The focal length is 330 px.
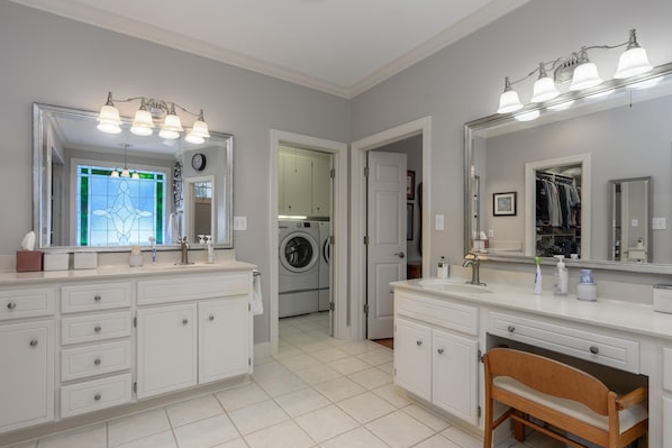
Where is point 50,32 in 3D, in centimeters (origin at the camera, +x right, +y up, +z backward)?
(-193, 130, -229)

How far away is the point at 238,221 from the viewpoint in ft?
9.73

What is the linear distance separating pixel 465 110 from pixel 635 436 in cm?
206

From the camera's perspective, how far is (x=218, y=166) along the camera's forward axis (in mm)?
2891

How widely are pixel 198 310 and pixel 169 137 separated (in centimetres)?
139

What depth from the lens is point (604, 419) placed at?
1216mm

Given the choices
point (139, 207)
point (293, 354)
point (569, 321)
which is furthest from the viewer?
point (293, 354)

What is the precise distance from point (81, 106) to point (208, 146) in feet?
2.85

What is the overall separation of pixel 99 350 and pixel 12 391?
15.4 inches

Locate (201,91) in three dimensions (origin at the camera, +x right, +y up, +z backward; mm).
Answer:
(-1140, 1128, -2841)

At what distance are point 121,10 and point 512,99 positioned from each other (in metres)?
2.74

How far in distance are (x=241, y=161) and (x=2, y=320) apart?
1860 mm

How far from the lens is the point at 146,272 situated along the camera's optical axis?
2137mm

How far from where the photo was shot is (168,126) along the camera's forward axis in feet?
8.41

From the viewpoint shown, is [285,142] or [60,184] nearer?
[60,184]

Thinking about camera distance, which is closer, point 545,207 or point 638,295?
point 638,295

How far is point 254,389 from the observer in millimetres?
2478

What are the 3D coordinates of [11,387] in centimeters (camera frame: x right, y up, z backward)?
(-172, -87, -179)

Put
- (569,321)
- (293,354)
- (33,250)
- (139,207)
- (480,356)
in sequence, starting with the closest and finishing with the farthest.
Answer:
(569,321) < (480,356) < (33,250) < (139,207) < (293,354)

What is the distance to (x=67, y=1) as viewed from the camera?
89.6 inches

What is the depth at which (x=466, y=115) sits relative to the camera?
242 cm

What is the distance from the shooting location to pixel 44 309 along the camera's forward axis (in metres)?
1.86
